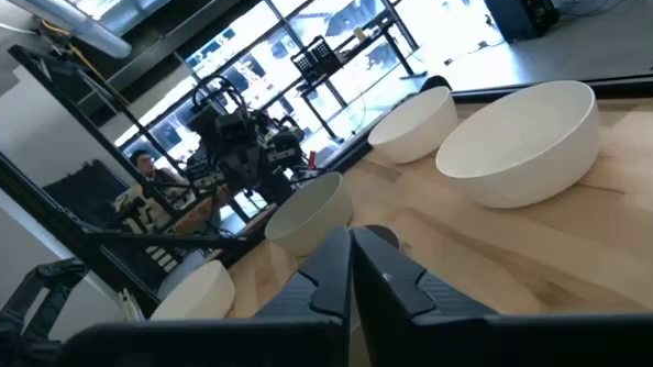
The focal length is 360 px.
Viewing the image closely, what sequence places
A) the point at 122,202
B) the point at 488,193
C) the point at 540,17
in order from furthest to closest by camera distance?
the point at 540,17, the point at 122,202, the point at 488,193

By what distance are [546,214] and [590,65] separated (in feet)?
8.371

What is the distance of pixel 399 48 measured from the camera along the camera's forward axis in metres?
3.825

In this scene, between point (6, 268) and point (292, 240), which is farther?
point (6, 268)

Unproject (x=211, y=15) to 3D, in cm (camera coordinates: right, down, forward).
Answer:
(-115.4, -168.2, 355.5)

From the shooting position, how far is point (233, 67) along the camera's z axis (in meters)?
3.646

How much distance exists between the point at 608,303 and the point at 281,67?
3.769 meters

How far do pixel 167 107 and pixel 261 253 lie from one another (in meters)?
3.358

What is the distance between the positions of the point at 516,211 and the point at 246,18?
12.493ft

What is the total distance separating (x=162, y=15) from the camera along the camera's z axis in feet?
11.413

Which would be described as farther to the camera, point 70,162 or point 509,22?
point 509,22

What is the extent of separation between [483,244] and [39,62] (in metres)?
3.172

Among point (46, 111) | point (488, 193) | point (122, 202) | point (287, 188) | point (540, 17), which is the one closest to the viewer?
point (488, 193)

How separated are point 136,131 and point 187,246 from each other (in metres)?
2.807

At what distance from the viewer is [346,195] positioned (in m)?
0.567

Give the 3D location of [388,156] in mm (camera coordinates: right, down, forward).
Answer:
(107, -47, 624)

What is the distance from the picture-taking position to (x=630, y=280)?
0.238 meters

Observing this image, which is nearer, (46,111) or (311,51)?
(46,111)

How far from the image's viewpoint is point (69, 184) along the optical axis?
2.540 metres

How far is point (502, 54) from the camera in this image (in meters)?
3.375

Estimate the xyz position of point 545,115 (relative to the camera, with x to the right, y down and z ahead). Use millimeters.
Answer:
(244, -75, 398)

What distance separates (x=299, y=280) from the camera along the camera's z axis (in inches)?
2.76

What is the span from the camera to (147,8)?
11.170ft
